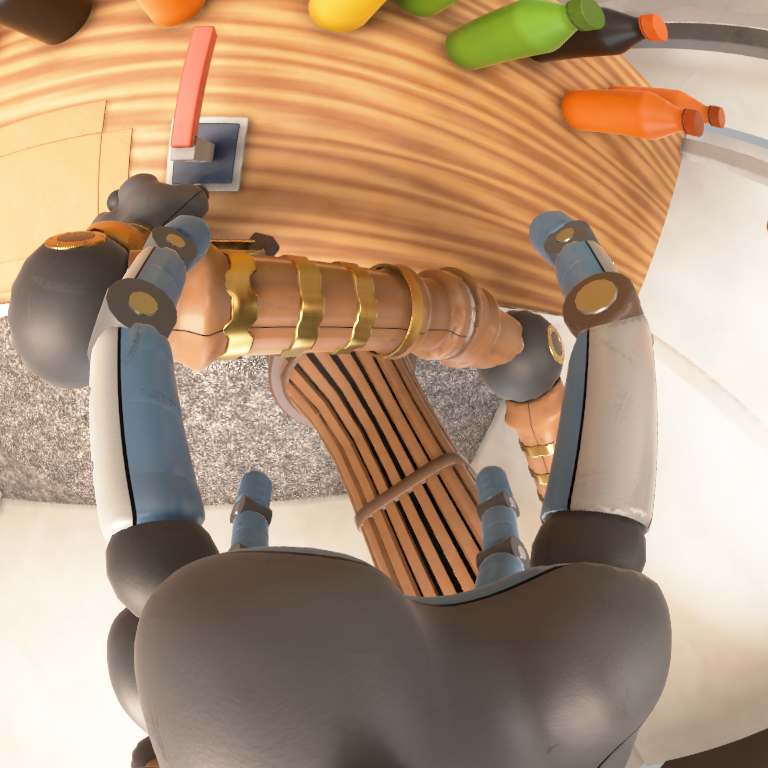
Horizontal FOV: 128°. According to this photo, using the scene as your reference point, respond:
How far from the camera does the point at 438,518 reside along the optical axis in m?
0.791

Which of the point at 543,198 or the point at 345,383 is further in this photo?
the point at 345,383

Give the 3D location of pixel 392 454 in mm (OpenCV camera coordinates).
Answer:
(25, 208, 1002)

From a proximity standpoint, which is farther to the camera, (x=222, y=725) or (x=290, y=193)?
(x=290, y=193)

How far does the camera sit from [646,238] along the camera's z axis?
0.639m

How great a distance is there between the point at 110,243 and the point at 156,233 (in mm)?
63

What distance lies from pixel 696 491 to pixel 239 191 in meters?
1.731

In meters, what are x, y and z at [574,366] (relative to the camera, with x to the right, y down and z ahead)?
(0.044, -0.004, 0.070)

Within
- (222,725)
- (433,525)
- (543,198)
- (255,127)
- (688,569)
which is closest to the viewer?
(222,725)

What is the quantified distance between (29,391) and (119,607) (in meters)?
1.197

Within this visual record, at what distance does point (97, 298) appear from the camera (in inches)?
4.26

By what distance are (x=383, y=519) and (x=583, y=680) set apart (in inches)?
35.58

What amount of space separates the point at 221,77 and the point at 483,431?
234.7 cm

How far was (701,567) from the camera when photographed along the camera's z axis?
85.4 cm

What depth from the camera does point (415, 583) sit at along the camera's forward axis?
2.415 ft

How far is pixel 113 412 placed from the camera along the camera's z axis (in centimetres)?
5.2

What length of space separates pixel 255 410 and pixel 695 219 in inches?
86.63

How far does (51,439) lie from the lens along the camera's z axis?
1.229 meters

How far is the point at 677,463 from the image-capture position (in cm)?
105.7

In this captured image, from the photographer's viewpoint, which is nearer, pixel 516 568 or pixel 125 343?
pixel 125 343

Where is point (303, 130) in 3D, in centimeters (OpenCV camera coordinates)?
(-10.2, -32.2, 34.6)

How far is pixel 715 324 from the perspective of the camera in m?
0.886

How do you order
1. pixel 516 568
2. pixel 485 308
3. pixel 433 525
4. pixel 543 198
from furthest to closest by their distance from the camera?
1. pixel 433 525
2. pixel 543 198
3. pixel 485 308
4. pixel 516 568
